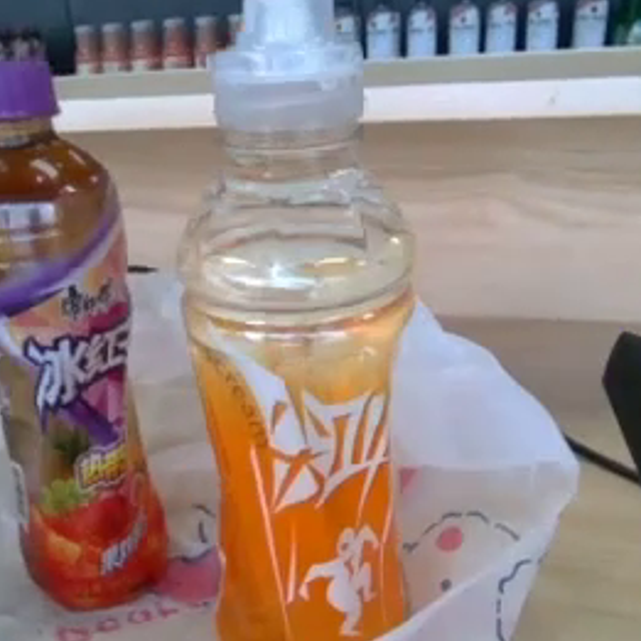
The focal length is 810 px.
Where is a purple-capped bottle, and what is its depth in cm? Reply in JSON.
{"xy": [35, 234], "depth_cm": 26.8}
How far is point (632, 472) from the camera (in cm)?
39.5
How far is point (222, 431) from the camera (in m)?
0.24
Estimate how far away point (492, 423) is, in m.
0.31
